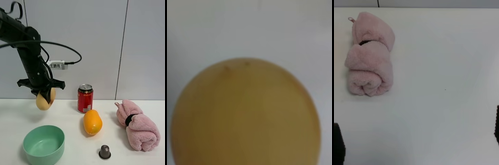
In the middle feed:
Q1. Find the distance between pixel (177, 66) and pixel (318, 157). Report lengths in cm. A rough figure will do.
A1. roughly 13 centimetres

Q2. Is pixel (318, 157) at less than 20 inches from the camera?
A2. Yes

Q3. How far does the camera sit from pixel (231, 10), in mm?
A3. Approximately 213 millimetres.

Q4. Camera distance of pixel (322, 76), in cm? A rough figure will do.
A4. Somewhere near 22 centimetres.

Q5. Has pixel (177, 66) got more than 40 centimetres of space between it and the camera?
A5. No

